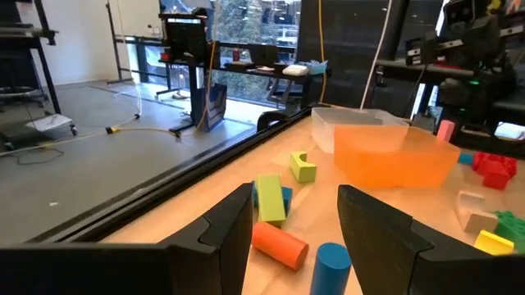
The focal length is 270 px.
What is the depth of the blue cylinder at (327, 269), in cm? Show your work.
Real span ≈ 2.8 cm
Edge pixels: (314, 267), (349, 273)
Apparent span = sqrt((349 - 314)^2 + (273 - 267)^2) = 36 px
Distance = focal length * real span / apparent span = 270 * 2.8 / 36 = 21.0 cm
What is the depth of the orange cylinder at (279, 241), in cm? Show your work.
Real span ≈ 2.8 cm
Edge pixels: (272, 256), (285, 232)
Apparent span = sqrt((285 - 272)^2 + (256 - 232)^2) = 27 px
Distance = focal length * real span / apparent span = 270 * 2.8 / 27 = 28.0 cm
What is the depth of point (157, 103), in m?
3.79
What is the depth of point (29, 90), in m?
2.99
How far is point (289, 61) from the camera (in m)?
2.24
